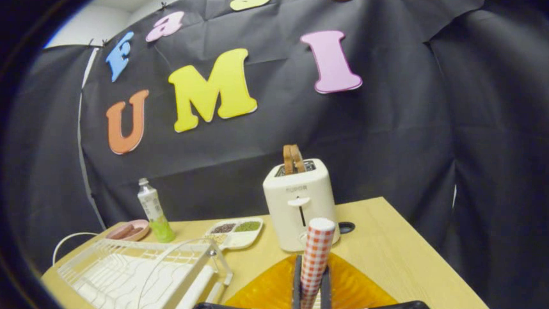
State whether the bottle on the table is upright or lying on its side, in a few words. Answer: upright
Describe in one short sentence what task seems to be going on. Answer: A gripper is working at a table set with kitchen items, perhaps to make or serve toast.
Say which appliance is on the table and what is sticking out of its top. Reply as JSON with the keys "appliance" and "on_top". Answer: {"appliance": "toaster", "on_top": "brown slices that look like bread"}
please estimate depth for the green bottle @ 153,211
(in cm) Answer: 48.9 centimeters
